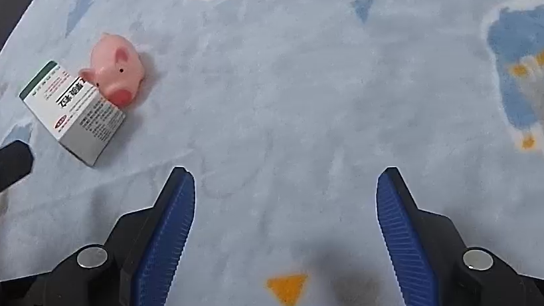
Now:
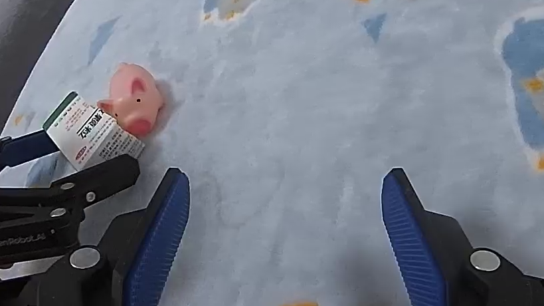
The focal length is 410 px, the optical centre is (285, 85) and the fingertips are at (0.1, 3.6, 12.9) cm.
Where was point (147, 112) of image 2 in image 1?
[130, 82]
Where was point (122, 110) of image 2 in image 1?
[104, 79]
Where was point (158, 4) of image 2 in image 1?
out of view
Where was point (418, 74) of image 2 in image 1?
[409, 53]
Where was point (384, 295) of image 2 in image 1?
[377, 267]
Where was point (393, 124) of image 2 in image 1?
[385, 99]
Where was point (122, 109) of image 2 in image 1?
[104, 78]
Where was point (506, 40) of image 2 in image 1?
[492, 27]
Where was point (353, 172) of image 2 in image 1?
[344, 144]
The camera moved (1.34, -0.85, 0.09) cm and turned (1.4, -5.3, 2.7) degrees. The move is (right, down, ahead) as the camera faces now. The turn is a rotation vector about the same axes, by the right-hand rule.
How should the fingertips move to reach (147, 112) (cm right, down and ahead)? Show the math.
Same point in image 1: (130, 82)
Lens distortion: too large to triangulate
Depth ≈ 23.6 cm
Right of the camera ≈ -8.2 cm
Down from the camera ≈ 1.6 cm
From the fingertips = (right, down, depth) - fingertips = (-8.2, 1.6, 23.6) - (0.1, 3.6, 12.9) = (-8.3, -2.0, 10.7) cm
Is that point where the fingertips would close? no
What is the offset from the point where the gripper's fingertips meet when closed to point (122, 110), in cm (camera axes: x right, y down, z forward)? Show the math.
Same point in image 1: (104, 79)
Lens distortion: too large to triangulate
Depth ≈ 23.1 cm
Right of the camera ≈ -9.7 cm
Down from the camera ≈ 1.5 cm
From the fingertips = (right, down, depth) - fingertips = (-9.7, 1.5, 23.1) - (0.1, 3.6, 12.9) = (-9.8, -2.1, 10.2) cm
Is that point where the fingertips would close? no
